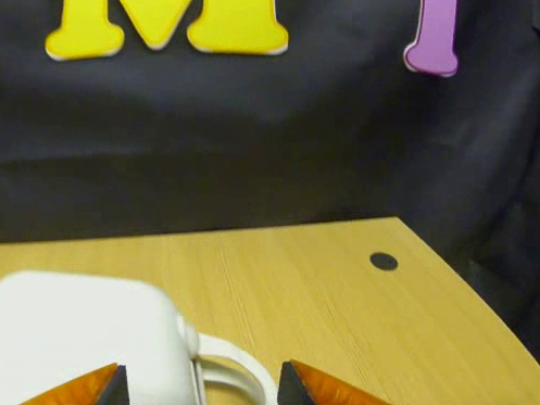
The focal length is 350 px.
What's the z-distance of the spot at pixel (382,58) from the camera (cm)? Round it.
Estimated at 50 centimeters.

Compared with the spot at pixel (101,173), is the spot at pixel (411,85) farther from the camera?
Yes

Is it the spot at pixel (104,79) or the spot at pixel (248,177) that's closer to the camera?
The spot at pixel (104,79) sits closer.

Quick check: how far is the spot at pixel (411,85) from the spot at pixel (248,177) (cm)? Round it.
It comes to 34 centimeters.

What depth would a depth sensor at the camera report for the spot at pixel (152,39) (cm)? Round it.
Depth: 39 centimeters.

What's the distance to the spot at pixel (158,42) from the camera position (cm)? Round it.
About 40 centimeters from the camera.

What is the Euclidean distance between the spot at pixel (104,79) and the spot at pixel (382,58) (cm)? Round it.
Straight line: 42 centimeters.

